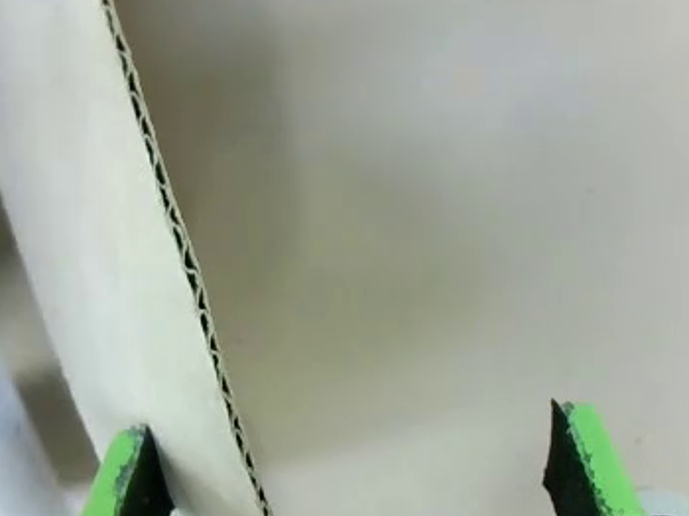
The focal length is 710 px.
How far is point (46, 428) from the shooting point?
12.23 inches

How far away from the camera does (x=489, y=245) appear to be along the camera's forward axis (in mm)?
301

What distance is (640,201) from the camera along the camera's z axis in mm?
297

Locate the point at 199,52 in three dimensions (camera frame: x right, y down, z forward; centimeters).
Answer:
(-6.0, -8.6, 28.7)

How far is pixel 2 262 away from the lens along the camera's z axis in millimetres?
296

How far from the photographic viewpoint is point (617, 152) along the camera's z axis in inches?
11.55

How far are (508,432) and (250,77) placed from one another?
0.194 meters

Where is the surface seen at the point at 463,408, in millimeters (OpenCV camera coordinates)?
(54, 68, 315)

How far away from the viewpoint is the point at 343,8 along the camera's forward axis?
0.932 feet

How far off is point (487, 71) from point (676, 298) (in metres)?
0.134

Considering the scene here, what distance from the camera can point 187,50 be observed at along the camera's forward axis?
0.941ft

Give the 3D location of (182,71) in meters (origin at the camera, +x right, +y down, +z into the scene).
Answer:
(-0.068, -0.078, 0.288)

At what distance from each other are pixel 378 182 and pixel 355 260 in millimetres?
35

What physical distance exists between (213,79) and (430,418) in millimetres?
176

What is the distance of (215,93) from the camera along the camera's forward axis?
29.0 cm

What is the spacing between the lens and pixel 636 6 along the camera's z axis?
0.282 meters

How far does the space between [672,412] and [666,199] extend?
0.103 m

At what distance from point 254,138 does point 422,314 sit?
103mm
